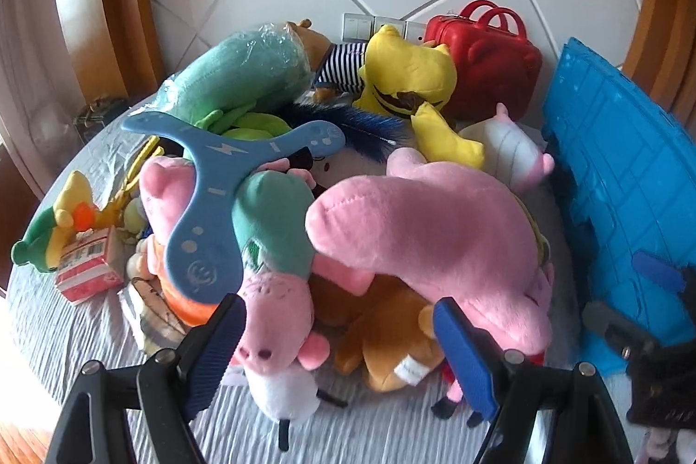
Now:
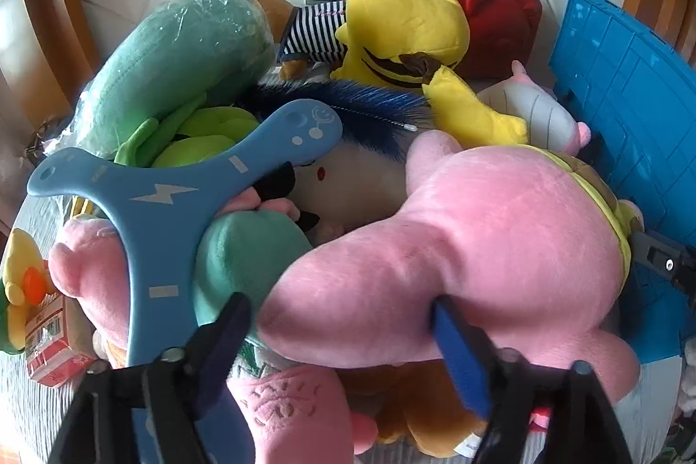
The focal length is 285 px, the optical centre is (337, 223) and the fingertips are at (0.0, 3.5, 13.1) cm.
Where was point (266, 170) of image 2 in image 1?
[293, 153]
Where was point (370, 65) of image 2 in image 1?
[377, 98]
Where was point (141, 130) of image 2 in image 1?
[212, 115]
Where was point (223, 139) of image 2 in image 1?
[265, 133]
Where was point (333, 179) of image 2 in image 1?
[334, 171]
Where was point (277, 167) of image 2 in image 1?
[302, 151]
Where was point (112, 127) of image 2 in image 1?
[190, 109]
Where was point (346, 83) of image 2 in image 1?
[355, 109]
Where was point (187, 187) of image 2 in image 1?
[241, 150]
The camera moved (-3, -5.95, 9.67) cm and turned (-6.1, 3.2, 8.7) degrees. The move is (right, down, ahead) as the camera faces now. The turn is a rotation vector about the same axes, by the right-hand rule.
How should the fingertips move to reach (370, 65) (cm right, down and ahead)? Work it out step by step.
In image 1: (377, 98)
Lens distortion: significant, but it mostly cancels in the depth
With the camera's turn undone = (377, 98) rotated by (6.1, -3.2, -8.7) degrees = (340, 57)
Shift in x = 340 − 370 = -30 px
Pixels from centre = 340 − 337 = 3 px
Depth = (focal length × move right − pixels from centre × move ahead) ÷ shift = (285 × (-3) − 3 × 9.67) ÷ (-30) = (-855 − 29.01) ÷ (-30) = -884.01 ÷ (-30) = 29.5 cm
Right of the camera ≈ 3.9 cm
Down from the camera ≈ -18.4 cm
Offset = (right, down, depth) − fingertips = (3.9, -18.4, 29.5) − (0.0, 3.5, 13.1) = (3.9, -21.9, 16.4) cm
Between the fingers? no
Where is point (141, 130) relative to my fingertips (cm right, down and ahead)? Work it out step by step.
In image 1: (212, 115)
Lens distortion: too large to triangulate
Depth by eye ≈ 17.5 cm
Right of the camera ≈ -15.2 cm
Down from the camera ≈ -7.3 cm
Offset = (right, down, depth) − fingertips = (-15.2, -7.3, 17.5) − (0.0, 3.5, 13.1) = (-15.2, -10.8, 4.4) cm
Between the fingers? no
